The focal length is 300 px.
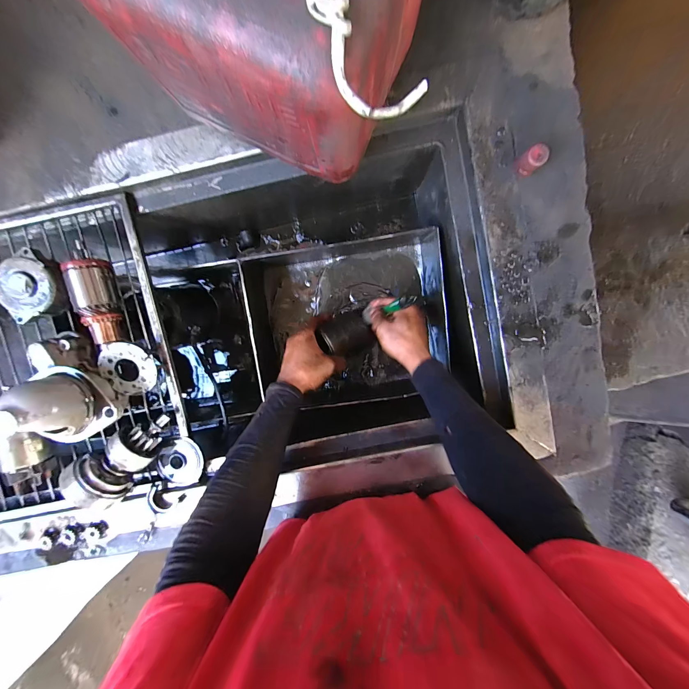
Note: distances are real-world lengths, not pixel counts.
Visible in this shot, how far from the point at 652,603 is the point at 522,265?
33.9cm

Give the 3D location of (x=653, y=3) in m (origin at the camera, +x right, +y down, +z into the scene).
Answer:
(0.479, -0.528, 0.460)

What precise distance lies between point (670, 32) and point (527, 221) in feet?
1.387

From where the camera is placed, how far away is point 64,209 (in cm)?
42.2

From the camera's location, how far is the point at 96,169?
1.310 feet

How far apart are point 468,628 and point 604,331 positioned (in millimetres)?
550

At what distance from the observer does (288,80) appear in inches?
8.24

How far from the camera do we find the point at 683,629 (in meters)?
0.179

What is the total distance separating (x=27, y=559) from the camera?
1.542 ft

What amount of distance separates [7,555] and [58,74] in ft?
2.293

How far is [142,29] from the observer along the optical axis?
0.719 feet

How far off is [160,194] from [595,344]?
0.639 metres

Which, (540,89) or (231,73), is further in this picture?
(540,89)

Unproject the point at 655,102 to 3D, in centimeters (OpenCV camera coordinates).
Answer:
(49.9, -38.7, 47.6)

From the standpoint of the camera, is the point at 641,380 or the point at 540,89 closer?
the point at 540,89

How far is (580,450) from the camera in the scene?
1.361ft

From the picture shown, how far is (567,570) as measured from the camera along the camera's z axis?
0.716 ft

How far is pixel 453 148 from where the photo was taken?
40.0cm

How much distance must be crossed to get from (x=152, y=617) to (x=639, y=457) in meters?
1.850

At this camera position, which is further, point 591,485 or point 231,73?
point 591,485

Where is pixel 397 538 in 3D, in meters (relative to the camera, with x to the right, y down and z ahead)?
(0.053, 0.193, 0.296)

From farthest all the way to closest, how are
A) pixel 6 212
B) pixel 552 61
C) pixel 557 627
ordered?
pixel 6 212 → pixel 552 61 → pixel 557 627

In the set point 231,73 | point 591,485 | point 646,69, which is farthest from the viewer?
point 591,485
